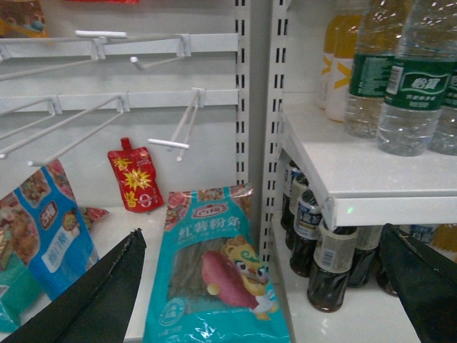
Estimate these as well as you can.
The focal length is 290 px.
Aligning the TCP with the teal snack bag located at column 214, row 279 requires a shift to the left.
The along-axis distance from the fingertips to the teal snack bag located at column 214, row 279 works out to 23 cm.
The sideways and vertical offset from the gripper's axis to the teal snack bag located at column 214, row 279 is 4 cm to the left and 29 cm down.
